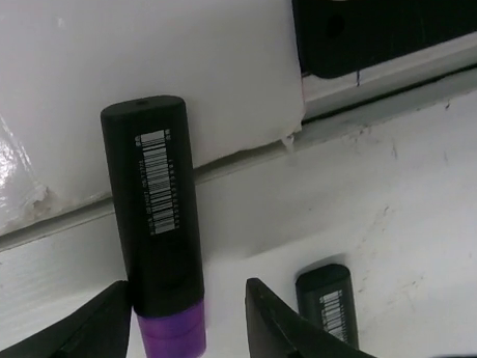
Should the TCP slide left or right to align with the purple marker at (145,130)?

Left.

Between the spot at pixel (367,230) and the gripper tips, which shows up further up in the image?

The spot at pixel (367,230).

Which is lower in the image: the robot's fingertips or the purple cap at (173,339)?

The purple cap at (173,339).

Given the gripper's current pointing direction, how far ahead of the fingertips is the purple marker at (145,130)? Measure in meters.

0.013 meters.

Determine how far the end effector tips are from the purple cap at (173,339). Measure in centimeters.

1.9 centimeters.

